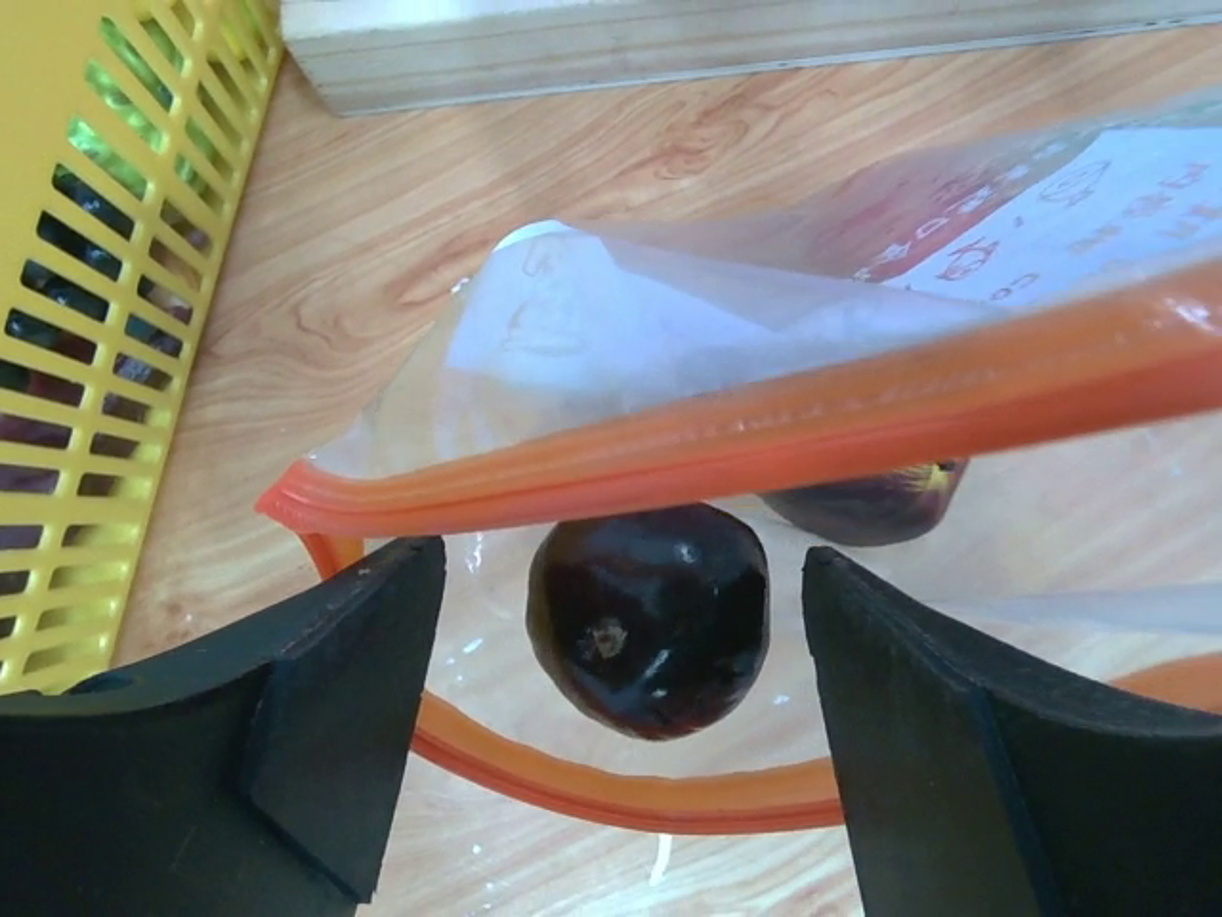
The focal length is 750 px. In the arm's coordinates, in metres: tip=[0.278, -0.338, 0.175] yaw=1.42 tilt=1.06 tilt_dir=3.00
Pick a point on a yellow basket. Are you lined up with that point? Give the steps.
Yellow basket: pixel (134, 104)
Spot straight below the gripper: (618, 558)
Error right in the picture ≈ -0.163 m
Error up in the picture ≈ 0.146 m
Picture right, in the arm's axes = (cos(yaw), sin(yaw)) = (cos(1.42), sin(1.42)) = (0.150, 0.989)
Picture up, in the arm's axes = (-sin(yaw), cos(yaw)) = (-0.989, 0.150)
Move = error right × picture right + error up × picture up = -0.163 × (0.150, 0.989) + 0.146 × (-0.989, 0.150) = (-0.169, -0.139) m
Goal = tip + move = (0.278, -0.338) + (-0.169, -0.139) = (0.109, -0.477) m
Length of the move = √((-0.169)² + (-0.139)²) = 0.219 m
Lined up (within 0.02 m)? 0.219 ≥ 0.02, so no
